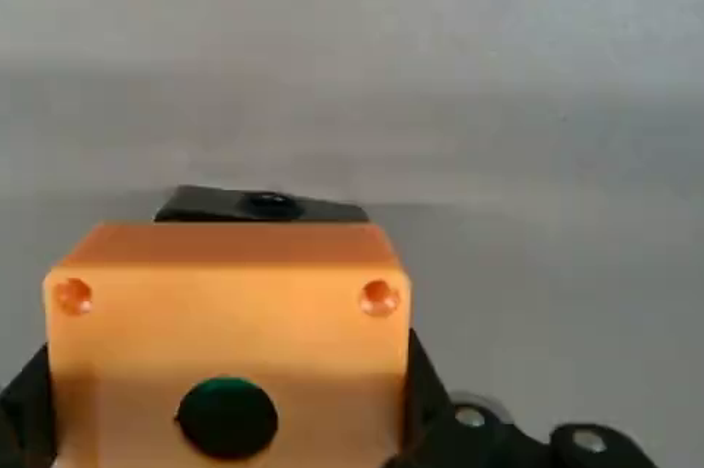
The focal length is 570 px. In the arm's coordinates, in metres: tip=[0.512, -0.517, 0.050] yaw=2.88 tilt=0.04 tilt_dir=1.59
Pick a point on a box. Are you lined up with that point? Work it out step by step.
Box: at (229, 383)
Going straight down, the gripper lands at: (240, 341)
Gap right in the picture ≈ 0.001 m
Gap up in the picture ≈ 0.009 m, ignoring height (the point only appears below the landing spot because of the viewpoint)
Picture right, in the arm's axes = (cos(yaw), sin(yaw)) = (cos(2.88), sin(2.88)) = (-0.966, 0.259)
Picture up, in the arm's axes = (-sin(yaw), cos(yaw)) = (-0.259, -0.966)
Move = gap right · picture right + gap up · picture up = 0.001 · (-0.966, 0.259) + 0.009 · (-0.259, -0.966) = (-0.003, -0.008) m
New position = tip + move = (0.512, -0.517) + (-0.003, -0.008) = (0.509, -0.525) m
Distance to move = √((-0.003)² + (-0.008)²) = 0.009 m
Lined up (within 0.02 m)? 0.009 < 0.02, so yes
